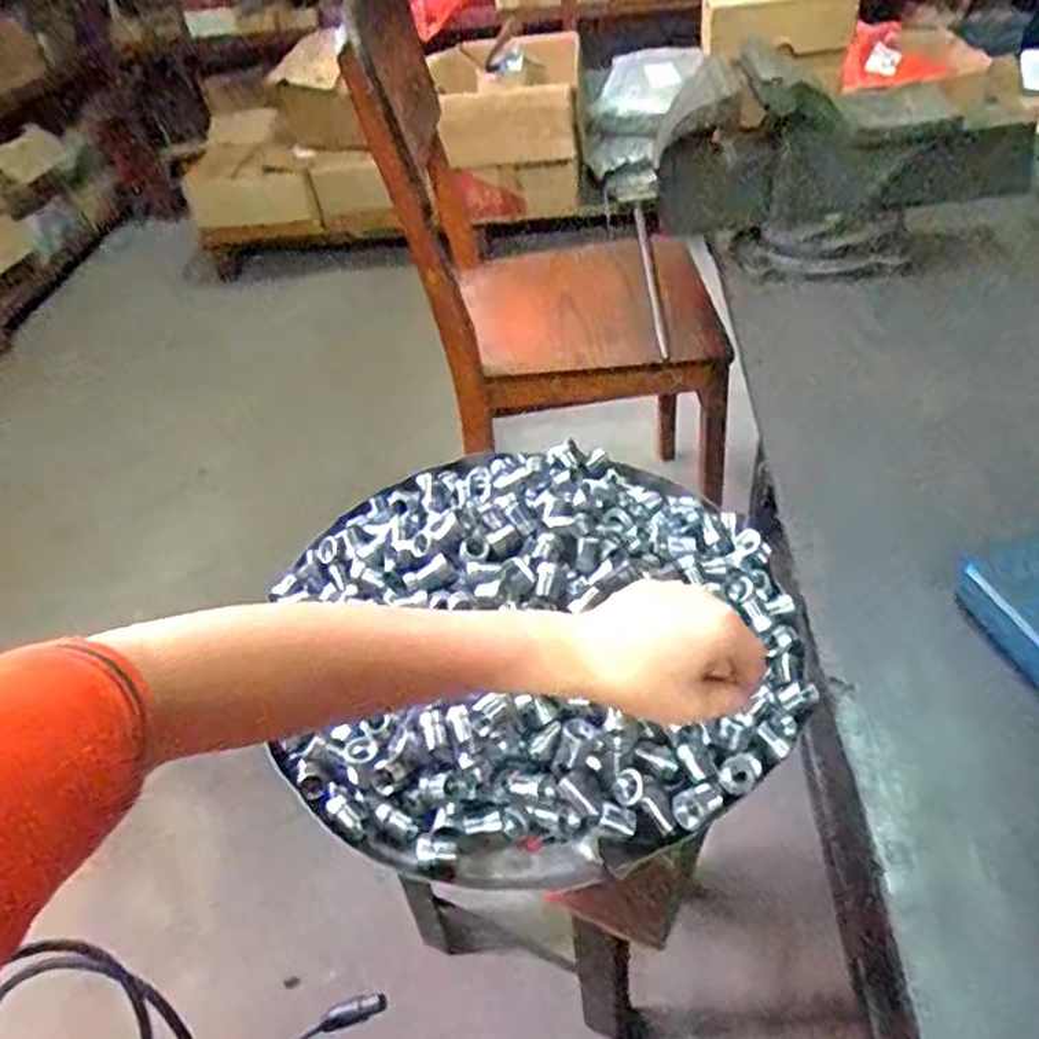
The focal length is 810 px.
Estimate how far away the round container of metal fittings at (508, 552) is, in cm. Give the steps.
Edge pixels: (270, 598), (789, 598)
Actual span ≈ 36.1 cm
Span in pixels = 789 − 270 = 519 px
Distance = focal length × actual span ÷ span in pixels = 810 × 36.1 ÷ 519 = 56.3 cm
